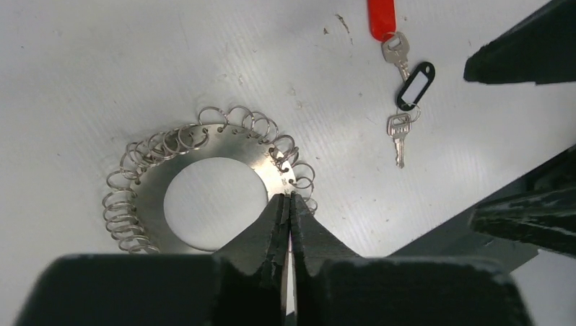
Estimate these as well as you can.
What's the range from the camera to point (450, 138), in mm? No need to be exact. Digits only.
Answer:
276
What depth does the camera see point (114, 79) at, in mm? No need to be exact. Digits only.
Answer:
210
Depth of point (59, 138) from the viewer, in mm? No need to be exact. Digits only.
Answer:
213
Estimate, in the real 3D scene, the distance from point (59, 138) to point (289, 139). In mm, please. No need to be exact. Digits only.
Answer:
160
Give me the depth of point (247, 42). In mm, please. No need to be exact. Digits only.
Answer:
220
